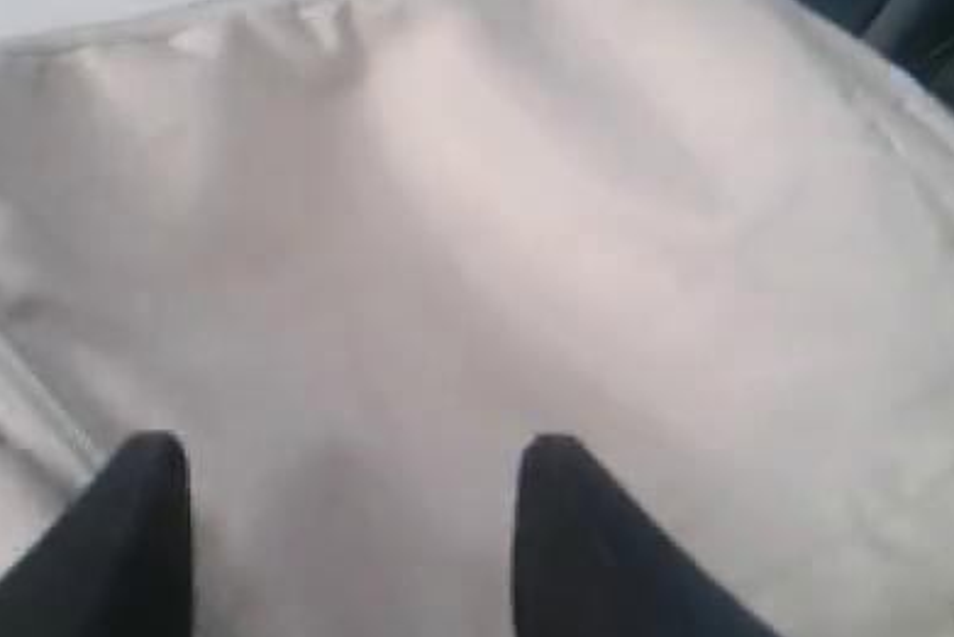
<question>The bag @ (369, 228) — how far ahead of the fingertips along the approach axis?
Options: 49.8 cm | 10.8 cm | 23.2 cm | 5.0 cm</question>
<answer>23.2 cm</answer>
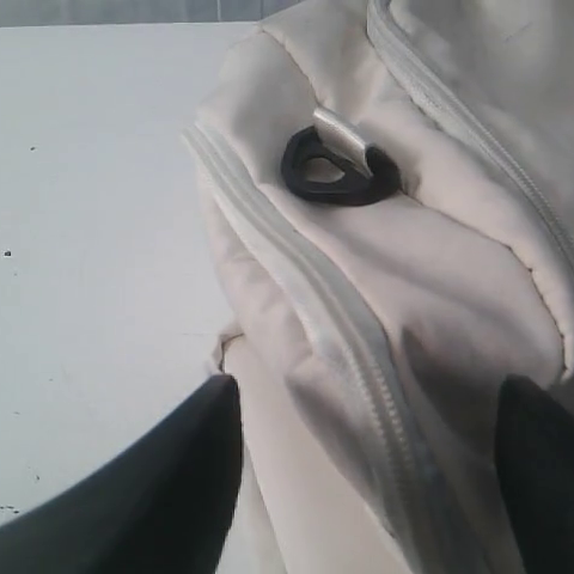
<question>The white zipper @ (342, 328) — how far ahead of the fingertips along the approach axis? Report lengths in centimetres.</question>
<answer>2.0 cm</answer>
